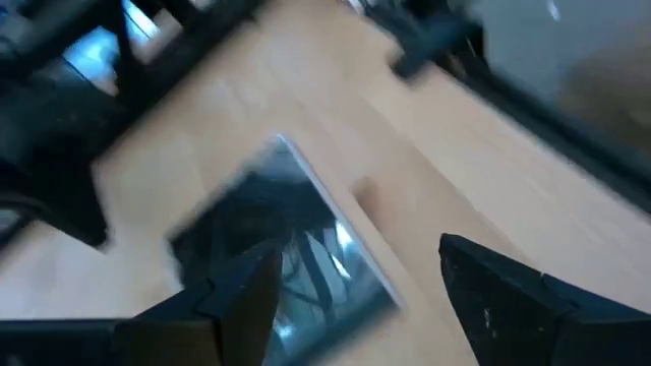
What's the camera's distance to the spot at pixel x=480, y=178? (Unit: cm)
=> 15.5 centimetres
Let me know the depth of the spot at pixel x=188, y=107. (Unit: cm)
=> 30.3 centimetres
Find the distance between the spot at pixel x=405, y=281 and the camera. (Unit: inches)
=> 6.0 inches
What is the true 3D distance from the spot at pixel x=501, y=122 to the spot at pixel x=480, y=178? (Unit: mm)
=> 31 millimetres
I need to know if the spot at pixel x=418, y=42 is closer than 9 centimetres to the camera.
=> No
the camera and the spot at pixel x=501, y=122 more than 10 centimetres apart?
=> Yes
